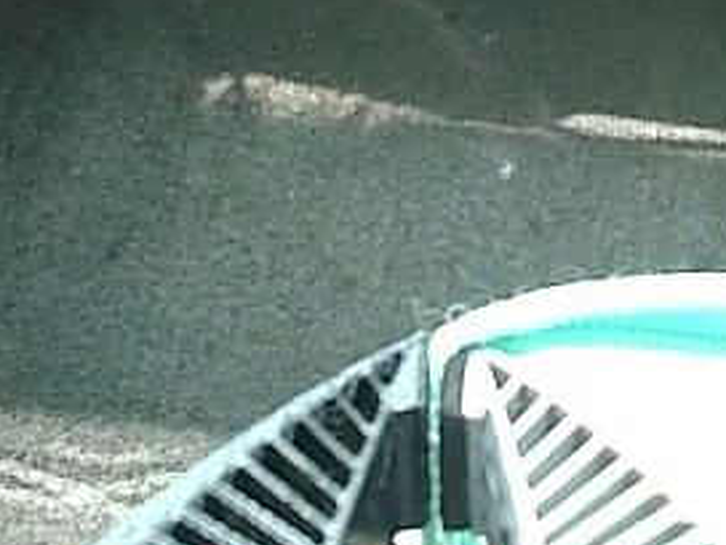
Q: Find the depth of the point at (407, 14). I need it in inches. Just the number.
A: 13.3
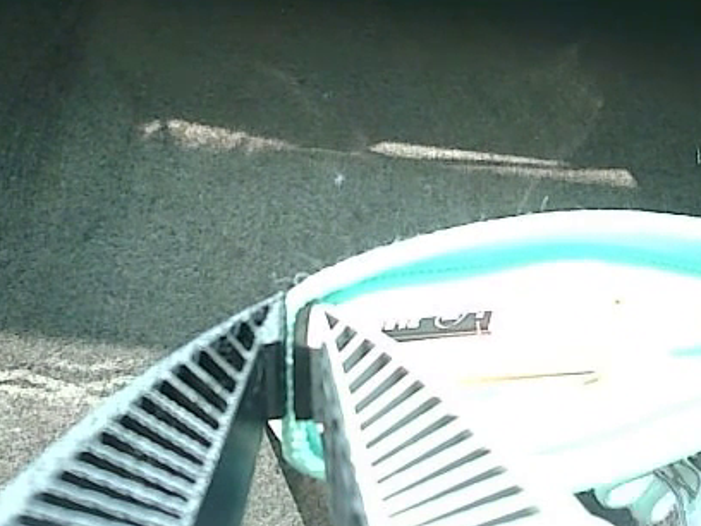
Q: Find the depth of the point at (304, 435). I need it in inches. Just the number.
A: 5.1
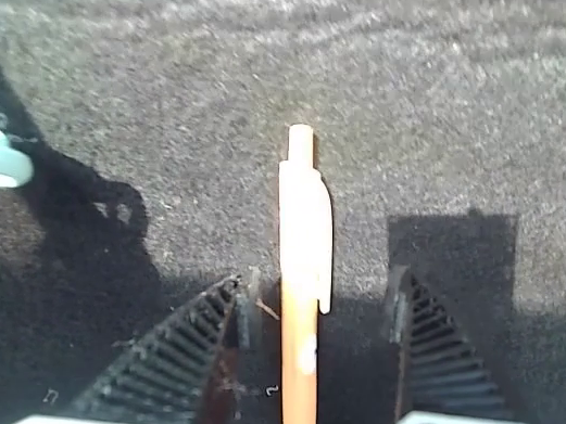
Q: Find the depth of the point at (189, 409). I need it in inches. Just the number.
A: 3.7
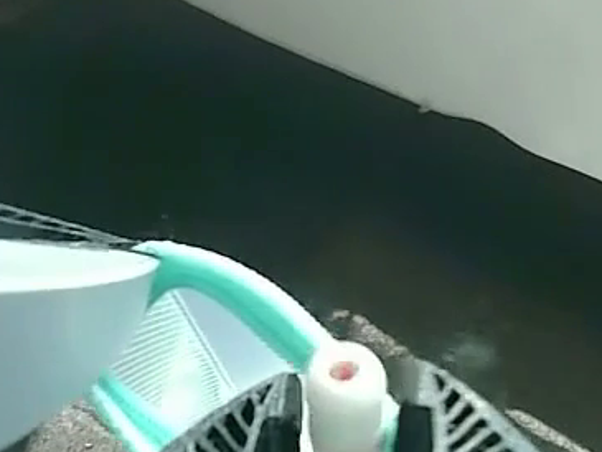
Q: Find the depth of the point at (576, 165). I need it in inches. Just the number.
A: 20.0
